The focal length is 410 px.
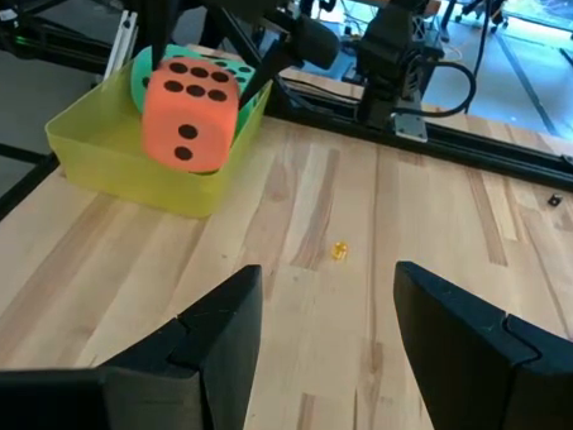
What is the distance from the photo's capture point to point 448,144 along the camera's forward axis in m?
0.634

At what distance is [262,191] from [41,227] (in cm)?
23.7

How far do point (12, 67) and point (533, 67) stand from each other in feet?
13.265

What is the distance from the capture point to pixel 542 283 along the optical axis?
1.522 feet

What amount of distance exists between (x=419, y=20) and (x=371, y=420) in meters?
0.472

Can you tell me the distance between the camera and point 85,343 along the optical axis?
0.330m

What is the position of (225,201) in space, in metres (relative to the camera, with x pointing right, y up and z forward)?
(-0.070, 0.015, 0.480)

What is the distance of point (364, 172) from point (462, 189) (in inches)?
5.67

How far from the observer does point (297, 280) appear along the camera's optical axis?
1.352ft

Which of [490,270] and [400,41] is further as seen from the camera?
[400,41]

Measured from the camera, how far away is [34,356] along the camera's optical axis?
317 mm

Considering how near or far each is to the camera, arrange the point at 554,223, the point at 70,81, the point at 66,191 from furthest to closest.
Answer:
the point at 70,81 → the point at 554,223 → the point at 66,191

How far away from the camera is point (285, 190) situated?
1.679ft

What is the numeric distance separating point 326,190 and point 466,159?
248 millimetres

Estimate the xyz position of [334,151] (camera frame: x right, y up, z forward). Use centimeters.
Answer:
(7.0, 9.2, 59.6)

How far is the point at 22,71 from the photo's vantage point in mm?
2289

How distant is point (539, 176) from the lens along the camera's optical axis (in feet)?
2.013

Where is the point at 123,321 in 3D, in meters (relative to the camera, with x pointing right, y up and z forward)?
(-0.137, -0.090, 0.349)

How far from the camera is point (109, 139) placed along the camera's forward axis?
20.59 inches

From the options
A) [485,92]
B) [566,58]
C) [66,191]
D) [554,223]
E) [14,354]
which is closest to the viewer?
[14,354]

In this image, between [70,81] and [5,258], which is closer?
[5,258]

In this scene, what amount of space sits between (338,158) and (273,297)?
263 millimetres

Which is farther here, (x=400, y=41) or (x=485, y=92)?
(x=485, y=92)
